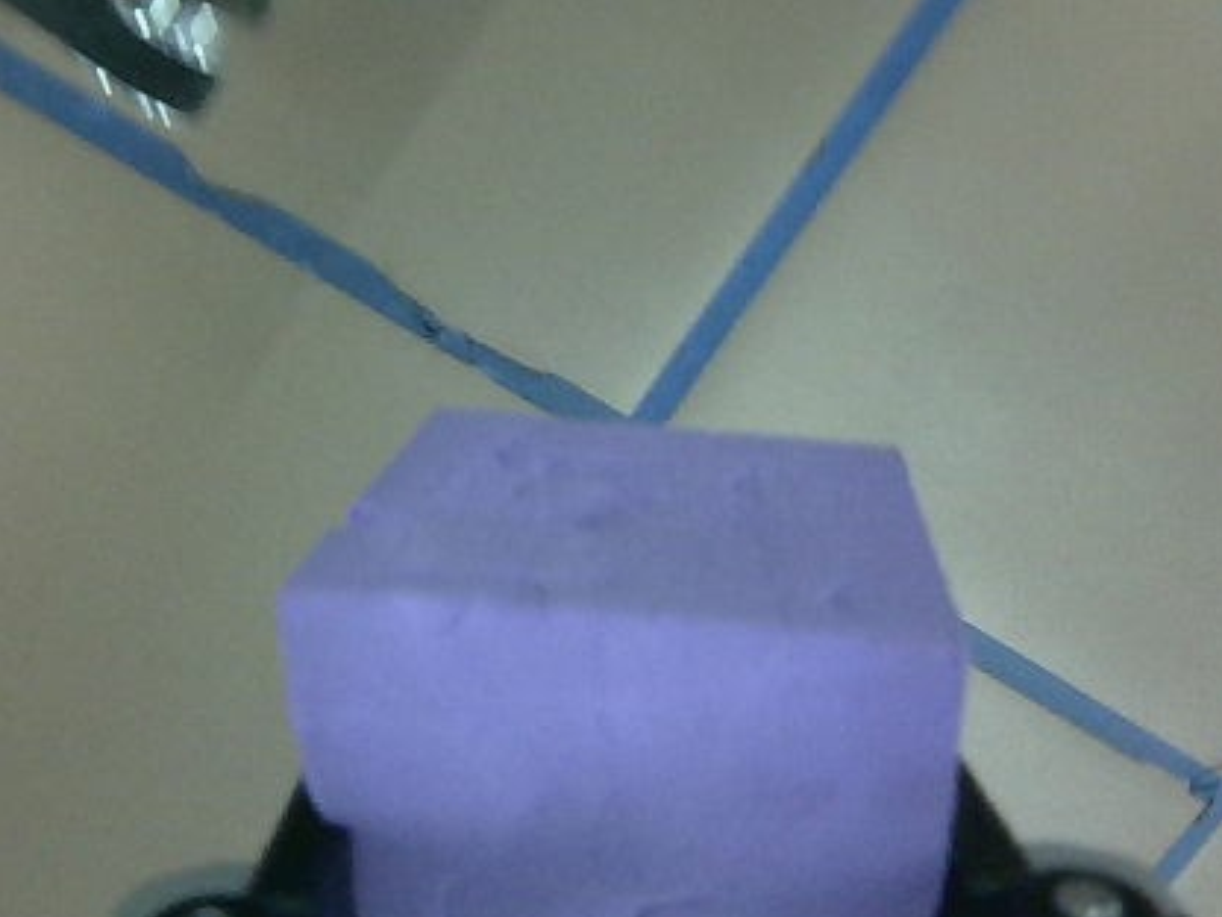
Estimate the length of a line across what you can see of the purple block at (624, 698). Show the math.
True size ≈ 5.8 cm
Opposite edges: (289, 698), (964, 698)
Size in pixels = 964 - 289 = 675 px
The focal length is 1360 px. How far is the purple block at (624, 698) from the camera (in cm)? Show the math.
Depth = focal length × true size / size in pixels = 1360 × 5.8 / 675 = 11.7 cm
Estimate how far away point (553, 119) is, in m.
0.331
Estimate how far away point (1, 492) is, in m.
0.333
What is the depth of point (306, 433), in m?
0.342
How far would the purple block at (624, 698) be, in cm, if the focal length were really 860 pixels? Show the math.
Depth = focal length × true size / size in pixels = 860 × 5.8 / 675 = 7.4 cm
